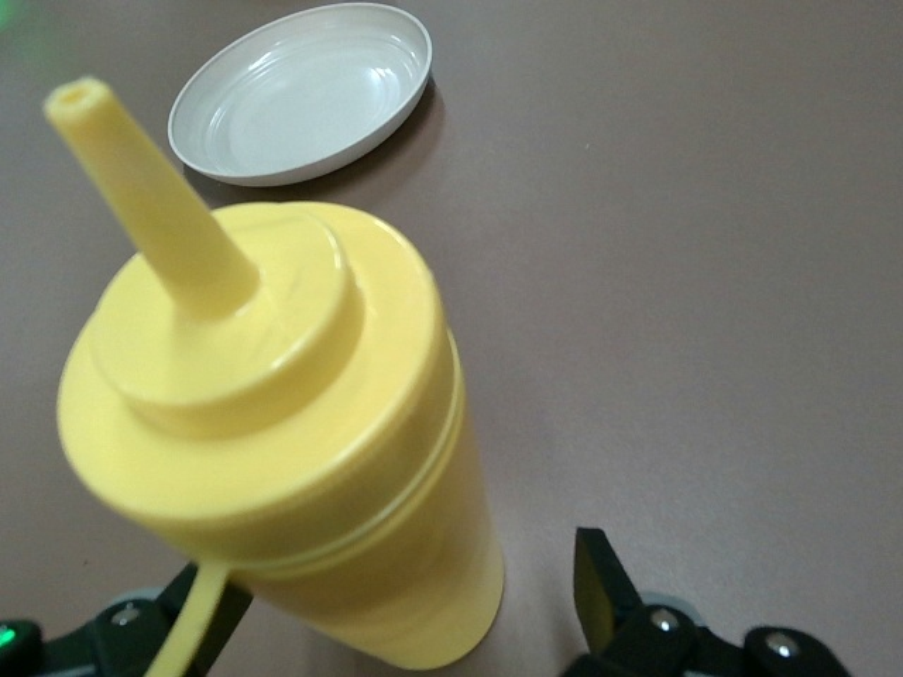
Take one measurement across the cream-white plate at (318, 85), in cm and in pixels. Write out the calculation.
Physical span ≈ 19.7 cm
Edges: (172, 148), (430, 45)
Apparent span = sqrt((430 - 172)^2 + (148 - 45)^2) = 278 px
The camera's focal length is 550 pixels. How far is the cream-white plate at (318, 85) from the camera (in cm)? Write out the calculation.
Depth = focal length * physical span / apparent span = 550 * 19.7 / 278 = 39.0 cm
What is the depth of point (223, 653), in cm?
21.9
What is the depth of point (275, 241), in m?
0.089
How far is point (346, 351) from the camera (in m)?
0.083
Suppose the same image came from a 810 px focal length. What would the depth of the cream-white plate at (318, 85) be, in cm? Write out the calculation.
Depth = focal length * physical span / apparent span = 810 * 19.7 / 278 = 57.4 cm
